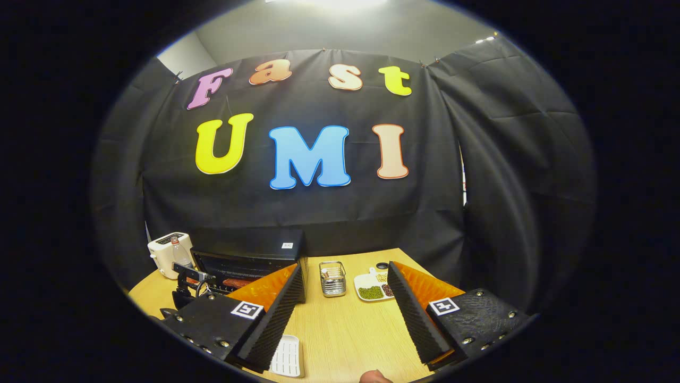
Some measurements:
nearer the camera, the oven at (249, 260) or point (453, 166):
the oven at (249, 260)
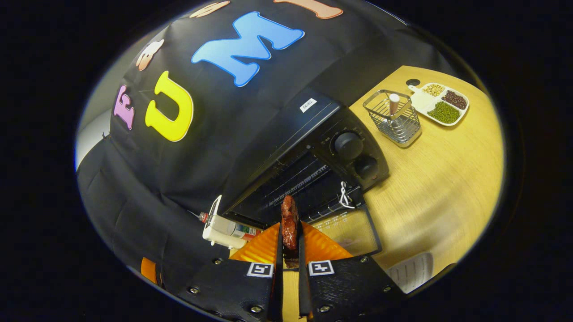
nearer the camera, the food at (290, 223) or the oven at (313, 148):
the food
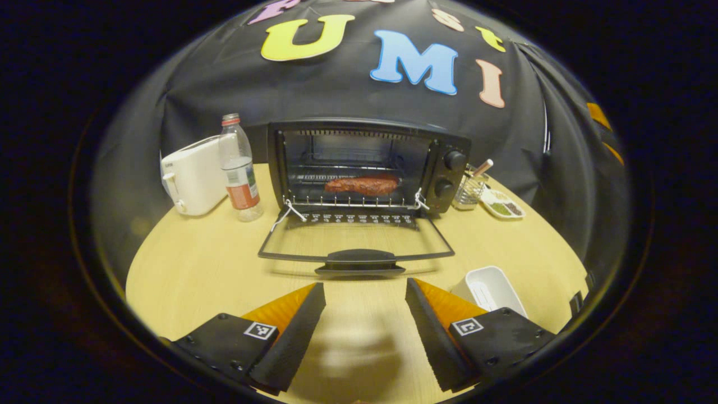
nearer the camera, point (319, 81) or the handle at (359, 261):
the handle at (359, 261)
